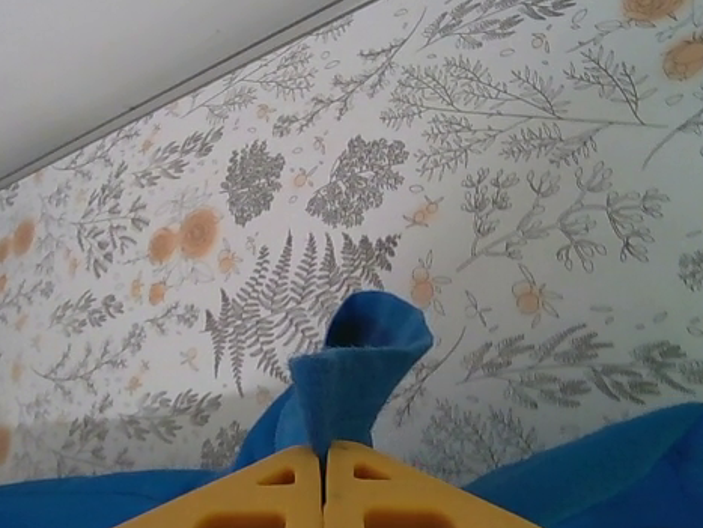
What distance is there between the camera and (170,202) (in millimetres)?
467

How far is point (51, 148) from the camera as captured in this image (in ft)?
2.106

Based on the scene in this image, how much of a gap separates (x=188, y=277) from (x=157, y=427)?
0.110 m

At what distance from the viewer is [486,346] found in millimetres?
302

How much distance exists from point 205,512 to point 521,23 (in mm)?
328

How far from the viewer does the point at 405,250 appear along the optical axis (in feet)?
1.114

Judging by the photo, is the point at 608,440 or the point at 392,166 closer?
the point at 608,440

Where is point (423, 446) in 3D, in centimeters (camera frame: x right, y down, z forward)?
(3.7, 9.4, 30.7)

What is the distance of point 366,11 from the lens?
0.397 m

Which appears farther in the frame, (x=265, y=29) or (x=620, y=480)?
(x=265, y=29)

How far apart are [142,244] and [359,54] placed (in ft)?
0.752

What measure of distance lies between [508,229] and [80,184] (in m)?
0.416

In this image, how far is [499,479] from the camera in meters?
0.231

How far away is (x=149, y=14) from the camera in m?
0.447

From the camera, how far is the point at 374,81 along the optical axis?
1.248 feet

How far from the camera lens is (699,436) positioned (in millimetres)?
215

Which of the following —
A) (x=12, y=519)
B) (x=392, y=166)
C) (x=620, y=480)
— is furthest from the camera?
(x=12, y=519)

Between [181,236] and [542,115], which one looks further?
[181,236]

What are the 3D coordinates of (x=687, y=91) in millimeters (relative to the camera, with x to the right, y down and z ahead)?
(154, -80, 278)

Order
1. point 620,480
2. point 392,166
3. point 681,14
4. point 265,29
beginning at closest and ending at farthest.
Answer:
1. point 620,480
2. point 681,14
3. point 392,166
4. point 265,29

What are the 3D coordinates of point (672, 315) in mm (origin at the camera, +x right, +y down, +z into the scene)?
(137, 22, 261)

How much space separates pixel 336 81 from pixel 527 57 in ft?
0.421

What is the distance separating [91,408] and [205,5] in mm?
328
